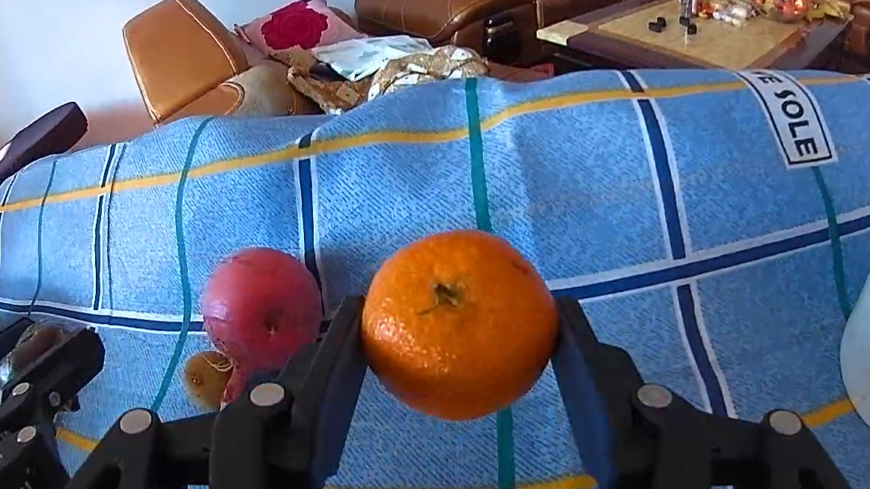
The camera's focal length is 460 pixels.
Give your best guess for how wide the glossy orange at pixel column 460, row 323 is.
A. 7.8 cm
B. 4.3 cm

B

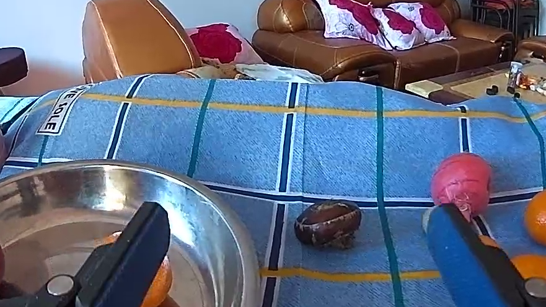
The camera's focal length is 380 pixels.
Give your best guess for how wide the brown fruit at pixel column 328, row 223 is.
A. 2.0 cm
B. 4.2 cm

B

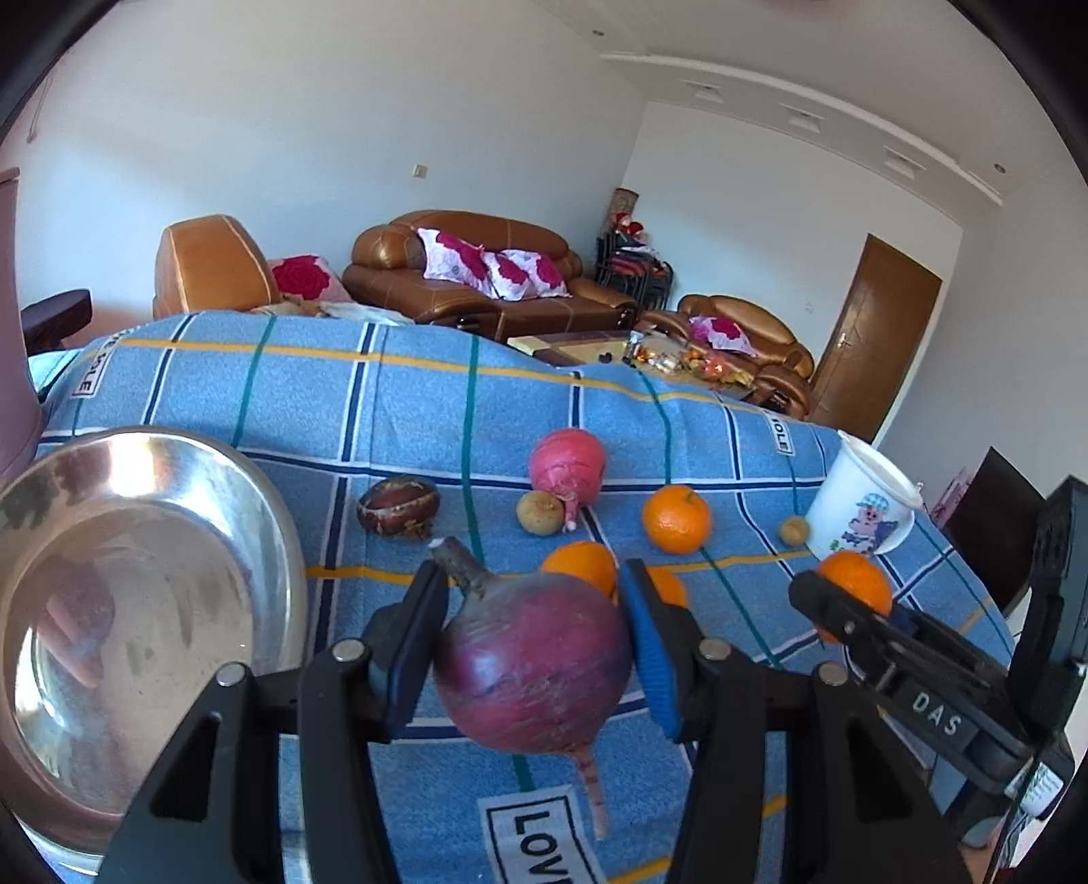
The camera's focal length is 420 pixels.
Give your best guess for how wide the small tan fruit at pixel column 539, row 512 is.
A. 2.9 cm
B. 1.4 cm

A

